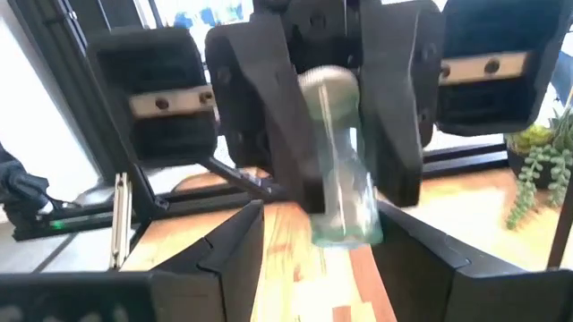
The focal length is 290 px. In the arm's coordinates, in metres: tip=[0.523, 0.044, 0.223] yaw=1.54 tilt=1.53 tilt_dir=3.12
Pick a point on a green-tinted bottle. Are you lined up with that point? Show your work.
Green-tinted bottle: at (345, 224)
Spot straight below the gripper: (320, 210)
Gap right in the image ≈ 0.007 m
Gap up in the image ≈ -0.023 m
Image right, in the arm's axes = (cos(yaw), sin(yaw)) = (cos(1.54), sin(1.54)) = (0.031, 1.000)
Image up, in the arm's axes = (-sin(yaw), cos(yaw)) = (-1.000, 0.031)
Move = gap right × image right + gap up × image up = 0.007 × (0.031, 1.000) + (-0.023) × (-1.000, 0.031) = (0.023, 0.006) m
New position = tip + move = (0.523, 0.044) + (0.023, 0.006) = (0.546, 0.050) m
Distance to move = √(0.023² + 0.006²) = 0.024 m
Lined up (within 0.02 m)? 0.024 ≥ 0.02, so no
